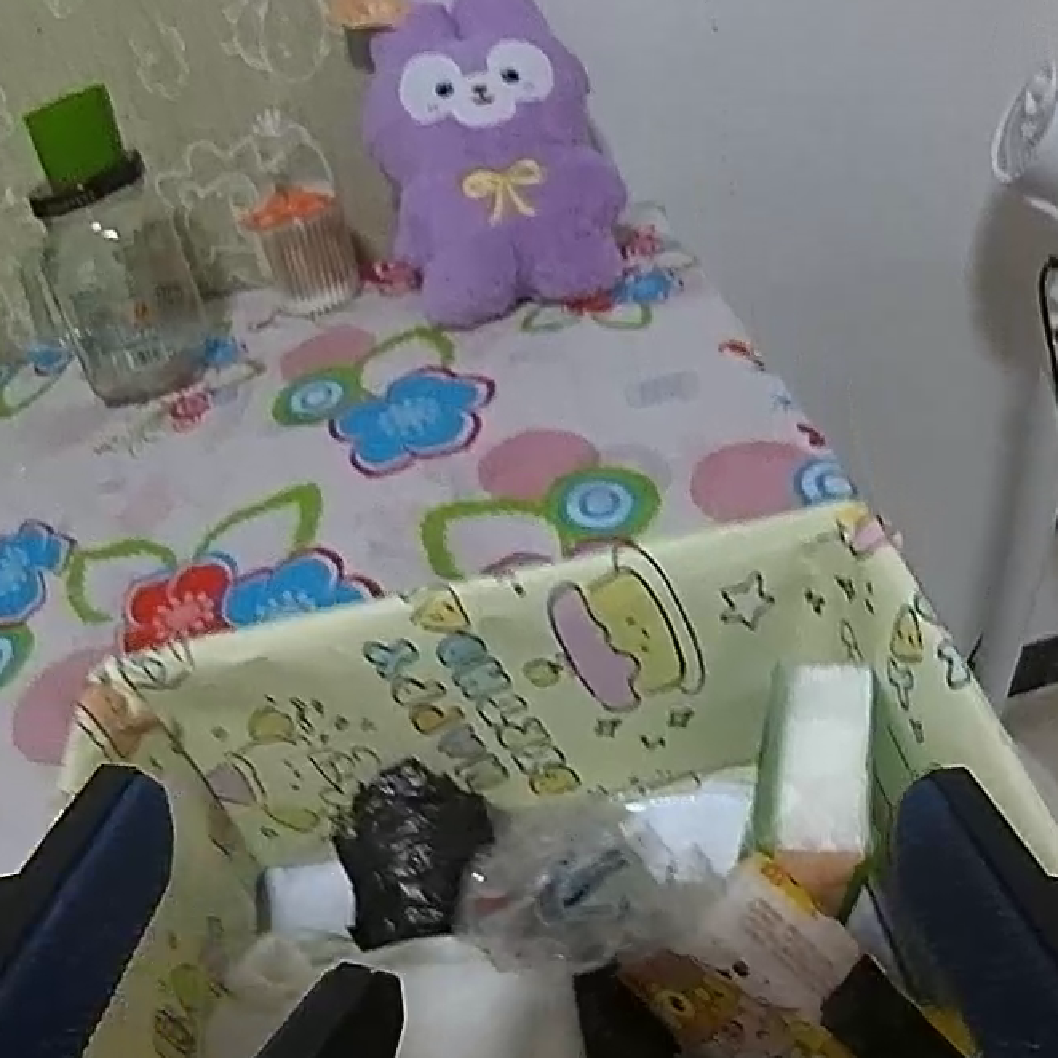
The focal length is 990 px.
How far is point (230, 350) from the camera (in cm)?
59.2
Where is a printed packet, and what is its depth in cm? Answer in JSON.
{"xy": [771, 956], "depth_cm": 16.2}
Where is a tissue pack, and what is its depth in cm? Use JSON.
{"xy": [817, 759], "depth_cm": 19.2}
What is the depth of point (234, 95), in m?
0.60
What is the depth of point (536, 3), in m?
0.59
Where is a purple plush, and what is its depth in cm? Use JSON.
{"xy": [493, 152], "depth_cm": 52.7}
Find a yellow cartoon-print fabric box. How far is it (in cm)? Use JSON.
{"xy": [507, 676], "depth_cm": 23.5}
